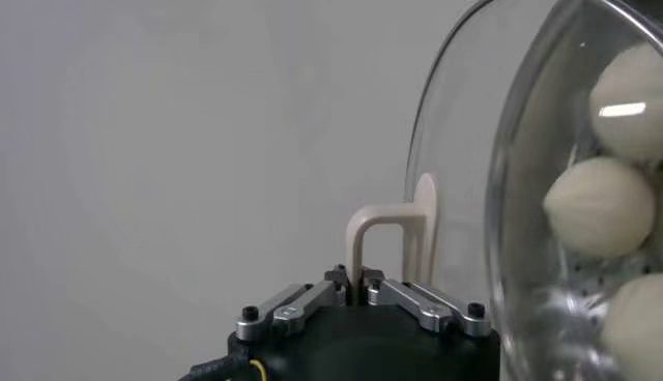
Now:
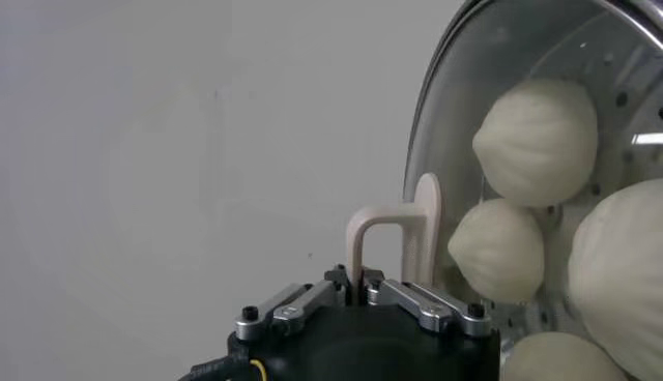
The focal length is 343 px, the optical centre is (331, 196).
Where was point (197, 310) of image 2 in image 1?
[270, 272]
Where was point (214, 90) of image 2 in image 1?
[301, 66]
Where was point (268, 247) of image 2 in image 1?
[341, 218]
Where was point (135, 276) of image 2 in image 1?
[216, 237]
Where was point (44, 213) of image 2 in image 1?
[141, 174]
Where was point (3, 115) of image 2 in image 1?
[115, 84]
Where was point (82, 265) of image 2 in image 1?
[170, 223]
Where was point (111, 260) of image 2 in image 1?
[196, 220]
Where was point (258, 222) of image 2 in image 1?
[333, 192]
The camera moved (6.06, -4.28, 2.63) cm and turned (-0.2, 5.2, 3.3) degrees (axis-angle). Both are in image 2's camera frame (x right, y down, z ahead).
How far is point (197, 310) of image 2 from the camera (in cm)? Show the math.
In image 1: (270, 272)
Lens distortion: small
With the camera's turn undone = (270, 272) rotated by (0.2, -5.2, -3.3) degrees = (242, 277)
Shift in x = 242 − 197 = 45 px
Pixels from centre = 242 − 331 = -89 px
Depth = (focal length × move right − pixels from centre × move ahead) / shift = (343 × 6.06 − (-89) × 2.63) / 45 = (2078.58 − (-234.07)) / 45 = 2312.65 / 45 = 51.4 cm
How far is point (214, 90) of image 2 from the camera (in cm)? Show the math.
In image 1: (301, 66)
Lens distortion: small
With the camera's turn undone = (301, 66) rotated by (0.2, -5.2, -3.3) degrees = (262, 66)
Shift in x = 262 − 214 = 48 px
Pixels from centre = 262 − 331 = -69 px
Depth = (focal length × move right − pixels from centre × move ahead) / shift = (343 × 6.06 − (-69) × 2.63) / 48 = (2078.58 − (-181.47)) / 48 = 2260.05 / 48 = 47.1 cm
